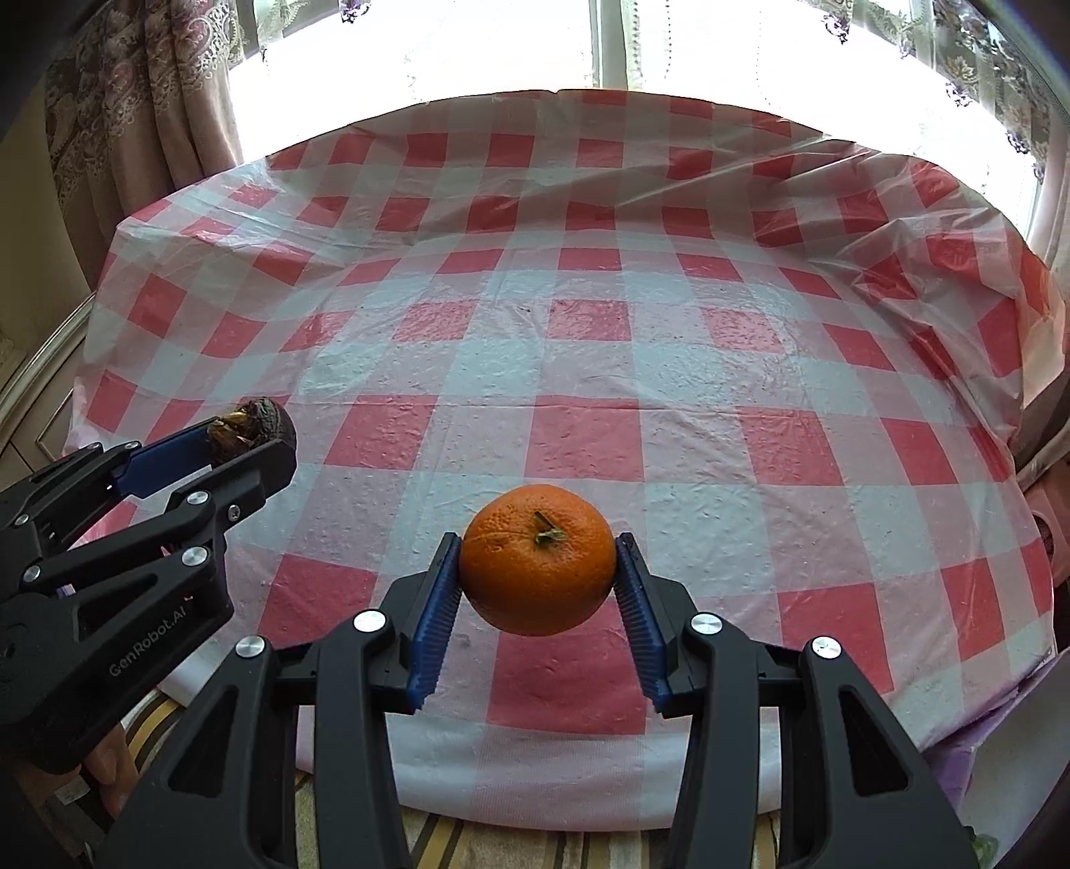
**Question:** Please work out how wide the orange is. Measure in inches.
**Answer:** 1.6 inches

